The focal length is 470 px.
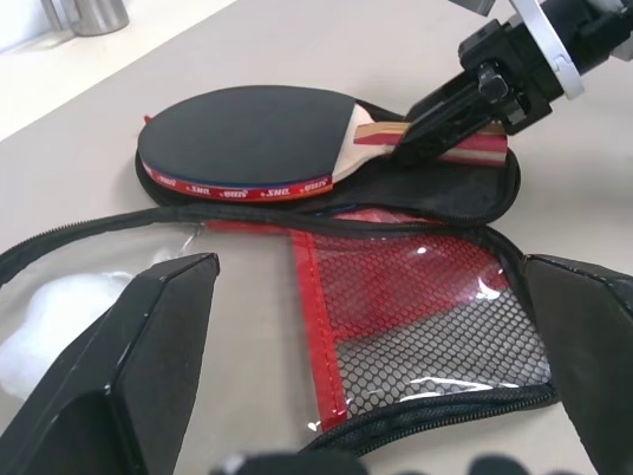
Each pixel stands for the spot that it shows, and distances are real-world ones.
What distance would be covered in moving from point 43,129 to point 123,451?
417mm

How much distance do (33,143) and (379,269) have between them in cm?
31.7

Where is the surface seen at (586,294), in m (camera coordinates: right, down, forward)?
(0.046, 0.010, 0.077)

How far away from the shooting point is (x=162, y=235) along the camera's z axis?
11.03 inches

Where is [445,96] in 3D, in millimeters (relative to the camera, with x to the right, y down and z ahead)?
(78, -85, 276)

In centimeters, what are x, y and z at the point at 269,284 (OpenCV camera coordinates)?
(-2.4, 2.5, 24.7)

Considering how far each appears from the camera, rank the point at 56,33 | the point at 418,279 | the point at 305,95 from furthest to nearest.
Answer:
the point at 56,33 > the point at 305,95 > the point at 418,279

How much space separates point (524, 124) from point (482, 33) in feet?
0.185

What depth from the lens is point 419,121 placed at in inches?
11.15

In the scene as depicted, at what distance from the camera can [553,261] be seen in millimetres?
91

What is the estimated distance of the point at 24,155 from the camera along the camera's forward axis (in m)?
0.375

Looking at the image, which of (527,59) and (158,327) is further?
(527,59)

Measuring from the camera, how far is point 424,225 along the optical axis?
256 millimetres

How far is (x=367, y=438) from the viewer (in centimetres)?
16.9

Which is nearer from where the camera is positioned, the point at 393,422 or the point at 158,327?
the point at 158,327

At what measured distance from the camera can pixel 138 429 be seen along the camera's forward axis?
64 millimetres

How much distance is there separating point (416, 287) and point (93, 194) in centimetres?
22.6

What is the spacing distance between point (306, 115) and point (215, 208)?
0.112 metres

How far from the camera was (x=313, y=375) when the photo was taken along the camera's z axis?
0.195 m

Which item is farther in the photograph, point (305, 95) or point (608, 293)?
point (305, 95)

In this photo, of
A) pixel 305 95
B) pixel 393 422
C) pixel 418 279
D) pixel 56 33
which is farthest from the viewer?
pixel 56 33

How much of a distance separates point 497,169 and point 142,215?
0.715ft

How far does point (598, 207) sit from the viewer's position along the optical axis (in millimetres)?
271
